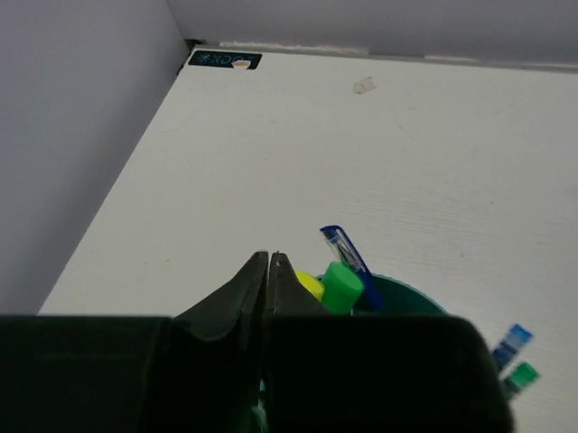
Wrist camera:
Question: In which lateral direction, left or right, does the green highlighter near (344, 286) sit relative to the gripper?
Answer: right

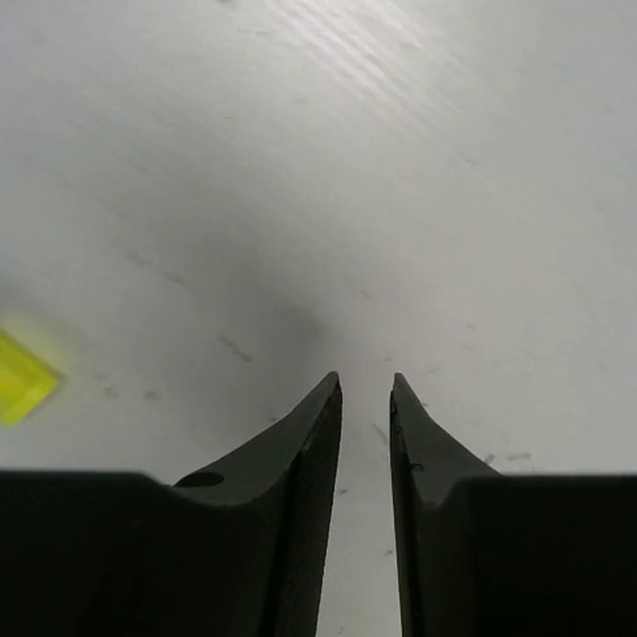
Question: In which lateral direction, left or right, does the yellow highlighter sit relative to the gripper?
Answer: left

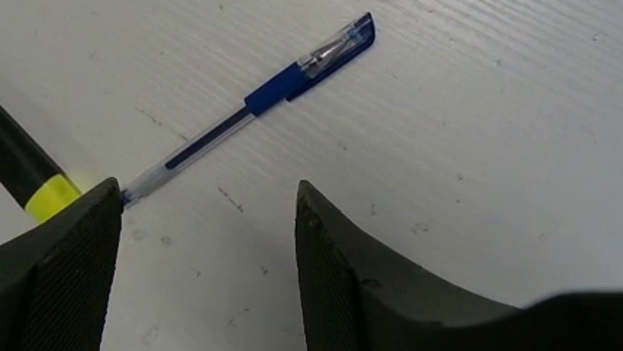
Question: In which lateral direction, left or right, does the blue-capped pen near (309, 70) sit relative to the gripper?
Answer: right

